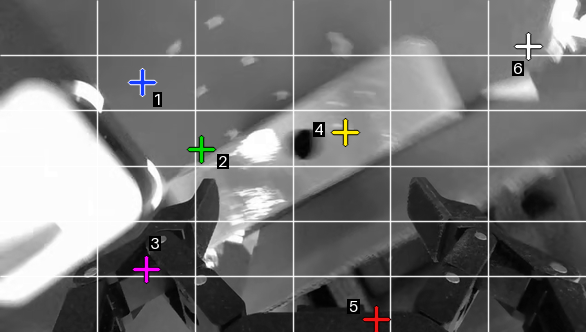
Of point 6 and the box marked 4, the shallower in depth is the box marked 4.
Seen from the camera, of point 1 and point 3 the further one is point 1.
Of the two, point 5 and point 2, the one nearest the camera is point 5.
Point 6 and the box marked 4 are 0.343m apart.
